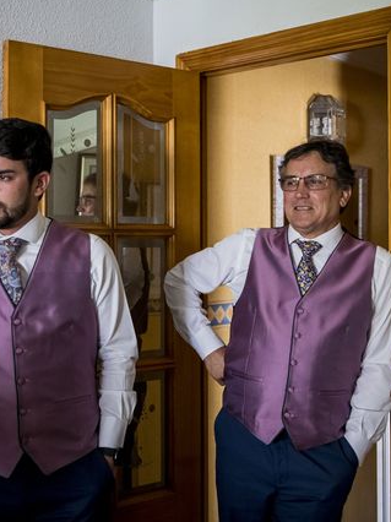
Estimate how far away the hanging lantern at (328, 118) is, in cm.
378.5
